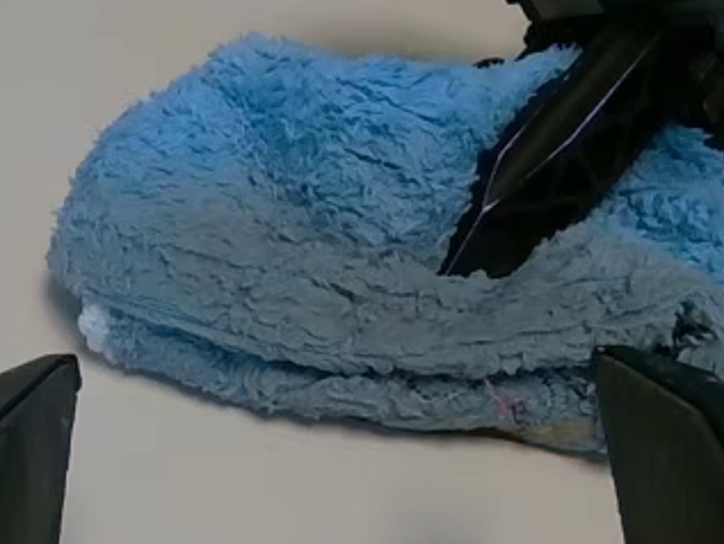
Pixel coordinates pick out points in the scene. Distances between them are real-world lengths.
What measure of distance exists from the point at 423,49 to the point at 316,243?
6.33 inches

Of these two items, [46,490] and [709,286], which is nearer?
[46,490]

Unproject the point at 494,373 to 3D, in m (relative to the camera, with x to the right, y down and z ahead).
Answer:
(0.028, 0.022, 0.197)

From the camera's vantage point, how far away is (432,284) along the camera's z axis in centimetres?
20.4

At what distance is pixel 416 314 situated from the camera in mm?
201

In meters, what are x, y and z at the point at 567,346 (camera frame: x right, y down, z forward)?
(0.043, 0.016, 0.196)

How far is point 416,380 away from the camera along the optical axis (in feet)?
0.66

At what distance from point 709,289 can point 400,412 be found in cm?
6.9

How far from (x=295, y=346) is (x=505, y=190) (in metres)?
0.06

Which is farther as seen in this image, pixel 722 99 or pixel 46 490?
pixel 722 99

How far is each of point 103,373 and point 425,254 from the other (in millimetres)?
78

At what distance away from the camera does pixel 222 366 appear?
0.663 ft

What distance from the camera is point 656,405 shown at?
0.11 meters

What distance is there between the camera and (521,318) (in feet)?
0.66

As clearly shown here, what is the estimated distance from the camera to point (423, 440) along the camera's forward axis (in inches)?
7.90

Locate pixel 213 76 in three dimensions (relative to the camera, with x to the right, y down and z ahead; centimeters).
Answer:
(-3.7, -4.8, 22.5)

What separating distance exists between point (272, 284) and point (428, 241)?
0.120ft

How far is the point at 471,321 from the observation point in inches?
7.90

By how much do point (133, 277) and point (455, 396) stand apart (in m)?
0.08

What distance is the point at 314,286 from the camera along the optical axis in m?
0.20
